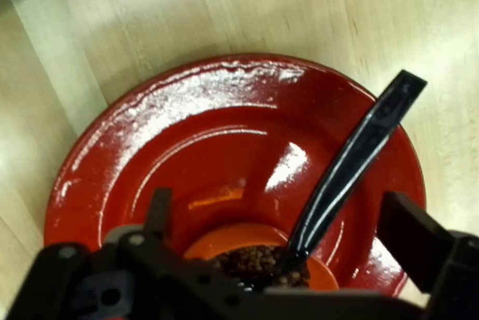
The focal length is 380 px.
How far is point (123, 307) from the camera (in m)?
0.114
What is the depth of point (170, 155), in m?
0.251
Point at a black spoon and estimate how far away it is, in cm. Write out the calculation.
Pixel: (381, 120)
Endpoints: (262, 288), (416, 76)
Span in the image = √((416 − 262)² + (288 − 76)²) = 262 px
Real span ≈ 14.5 cm
Distance from the camera = focal length × real span / span in the image = 380 × 14.5 / 262 = 21.0 cm
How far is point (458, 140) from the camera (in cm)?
27.6
